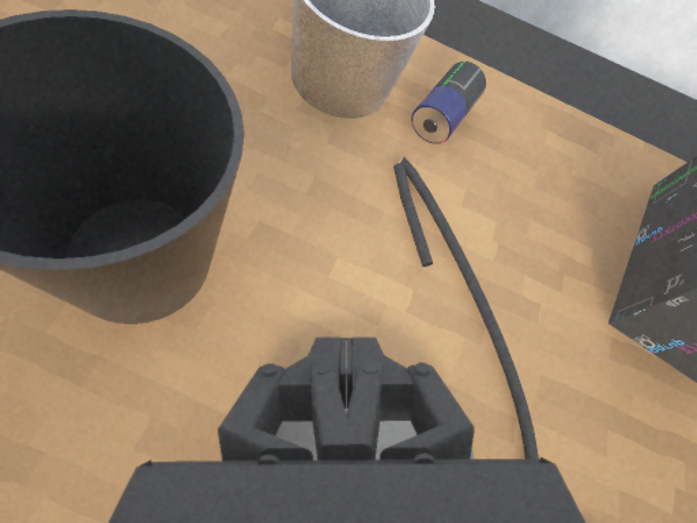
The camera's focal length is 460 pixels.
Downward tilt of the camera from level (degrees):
62
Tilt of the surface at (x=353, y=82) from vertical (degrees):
5
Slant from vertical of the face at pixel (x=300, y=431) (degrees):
90
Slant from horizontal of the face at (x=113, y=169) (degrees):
81
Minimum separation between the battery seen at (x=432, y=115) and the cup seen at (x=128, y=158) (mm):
134
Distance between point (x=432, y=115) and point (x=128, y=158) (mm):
162
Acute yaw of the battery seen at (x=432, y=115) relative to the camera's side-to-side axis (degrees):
56
